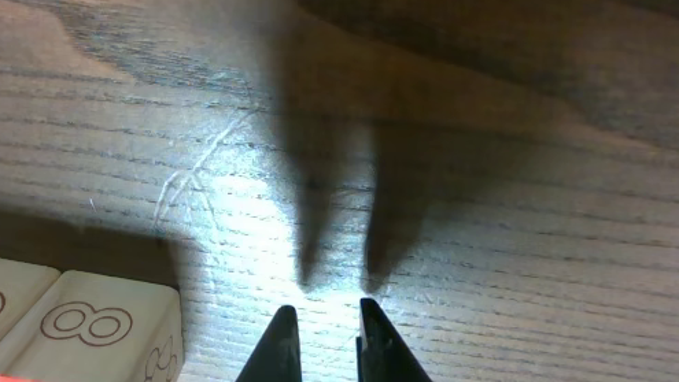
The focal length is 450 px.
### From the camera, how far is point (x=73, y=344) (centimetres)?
Roughly 9.1 cm.

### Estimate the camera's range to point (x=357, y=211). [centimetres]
Roughly 9.3 cm.

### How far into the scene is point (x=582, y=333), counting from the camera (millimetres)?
Roughly 106 mm.

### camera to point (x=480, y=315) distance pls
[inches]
Roughly 4.1 in.

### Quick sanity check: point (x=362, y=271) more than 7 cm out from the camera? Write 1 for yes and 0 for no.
1

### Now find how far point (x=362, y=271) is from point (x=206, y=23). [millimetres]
Roughly 61 mm.

